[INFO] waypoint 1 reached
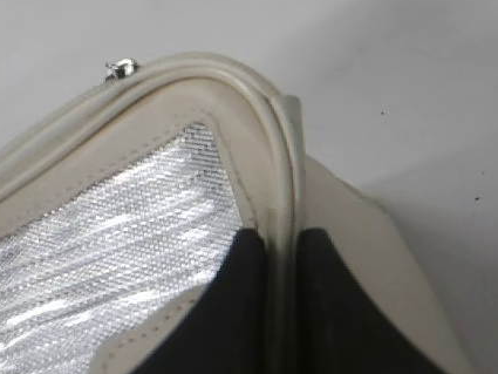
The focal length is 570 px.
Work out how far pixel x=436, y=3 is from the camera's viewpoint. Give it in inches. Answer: ~10.6 in
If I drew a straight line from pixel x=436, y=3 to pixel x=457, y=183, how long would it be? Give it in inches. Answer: ~3.6 in
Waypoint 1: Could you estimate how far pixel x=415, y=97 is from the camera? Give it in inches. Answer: ~10.3 in
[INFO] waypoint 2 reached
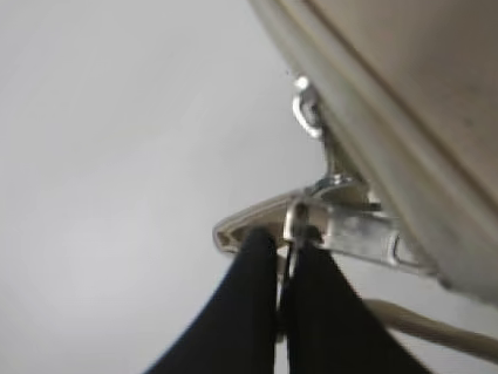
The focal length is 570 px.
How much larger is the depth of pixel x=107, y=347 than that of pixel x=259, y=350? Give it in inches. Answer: ~7.1 in
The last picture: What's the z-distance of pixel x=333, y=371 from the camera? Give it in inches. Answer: ~2.8 in
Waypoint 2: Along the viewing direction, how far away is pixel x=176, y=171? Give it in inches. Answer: ~10.2 in
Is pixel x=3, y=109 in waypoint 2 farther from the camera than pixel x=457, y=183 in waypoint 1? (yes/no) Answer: Yes
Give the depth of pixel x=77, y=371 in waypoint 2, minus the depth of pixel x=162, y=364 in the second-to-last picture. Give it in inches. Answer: 7.4 in
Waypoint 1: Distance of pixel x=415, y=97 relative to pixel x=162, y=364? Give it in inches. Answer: ~8.5 in
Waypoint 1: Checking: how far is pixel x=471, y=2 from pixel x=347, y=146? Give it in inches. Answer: ~3.5 in
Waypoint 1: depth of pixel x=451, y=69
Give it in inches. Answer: ~10.1 in
